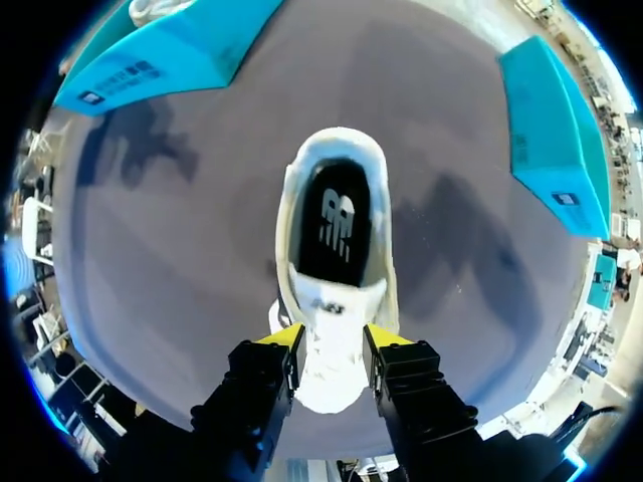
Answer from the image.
The depth of the insole seen at 337,226 minus the depth of the point at 384,240 comes out to 4.4 centimetres.
Measured from the camera, the point at 226,172 is 19.4 centimetres away.
Along the camera's viewing axis, the point at 402,234 is 22.6 centimetres out.
Checking the point at 435,374 against the point at 471,163, the one with less depth is the point at 435,374.
Going straight from the point at 402,234 to the insole seen at 337,226 covers 8.8 centimetres.
From the point at 226,172 to the point at 471,163 it is 30.0 centimetres.
